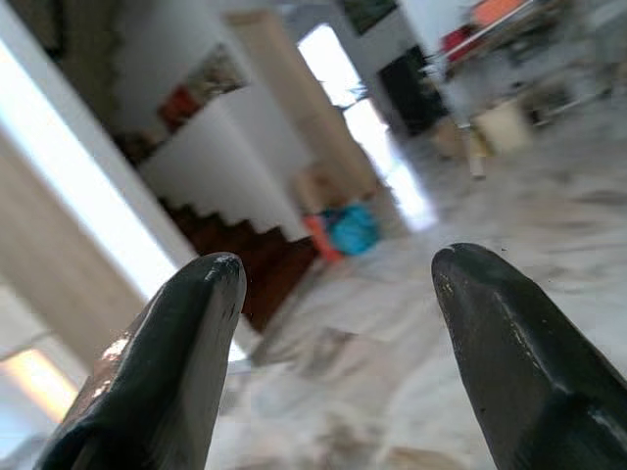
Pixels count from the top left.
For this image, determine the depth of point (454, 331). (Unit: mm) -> roughly 97 mm
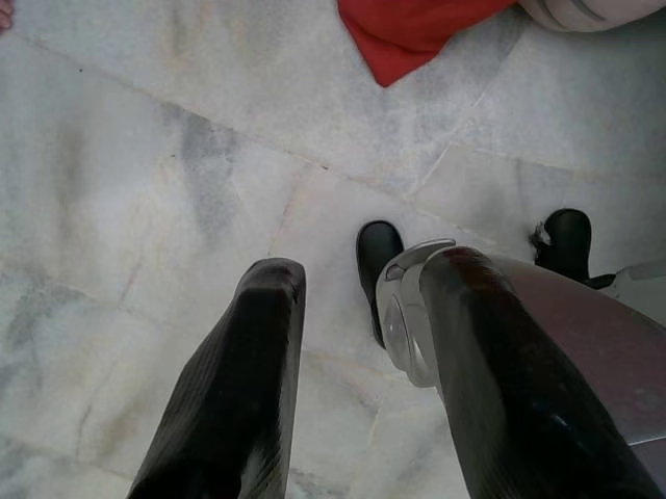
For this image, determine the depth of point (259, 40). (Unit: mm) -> roughly 590 mm
